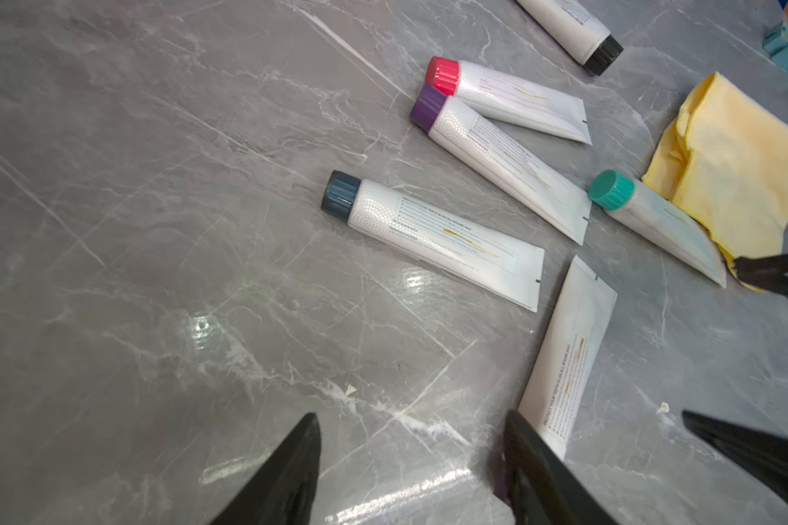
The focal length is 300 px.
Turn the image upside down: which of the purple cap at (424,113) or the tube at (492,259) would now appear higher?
The tube
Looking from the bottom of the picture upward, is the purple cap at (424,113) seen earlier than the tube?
No
